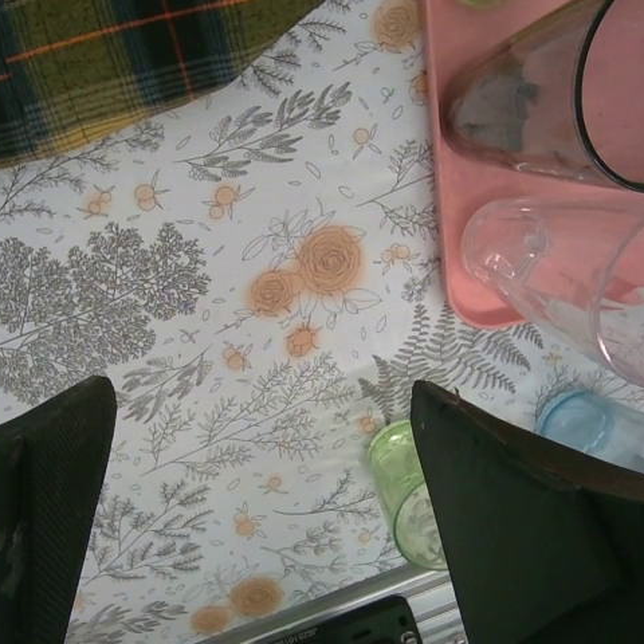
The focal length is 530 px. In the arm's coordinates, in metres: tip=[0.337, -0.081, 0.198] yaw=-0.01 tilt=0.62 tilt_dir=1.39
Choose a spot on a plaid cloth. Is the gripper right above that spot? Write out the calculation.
Plaid cloth: at (34, 82)
Going straight down, the gripper lands at: (227, 277)
Error right in the picture ≈ -0.097 m
Error up in the picture ≈ 0.107 m
Picture right, in the arm's axes = (cos(yaw), sin(yaw)) = (cos(-0.01), sin(-0.01)) = (1.000, -0.010)
Picture up, in the arm's axes = (-sin(yaw), cos(yaw)) = (0.010, 1.000)
Move = error right · picture right + error up · picture up = -0.097 · (1.000, -0.010) + 0.107 · (0.010, 1.000) = (-0.096, 0.108) m
New position = tip + move = (0.337, -0.081) + (-0.096, 0.108) = (0.241, 0.027) m
Distance to move = √((-0.096)² + 0.108²) = 0.144 m
Lined up (within 0.02 m)? 0.144 ≥ 0.02, so no
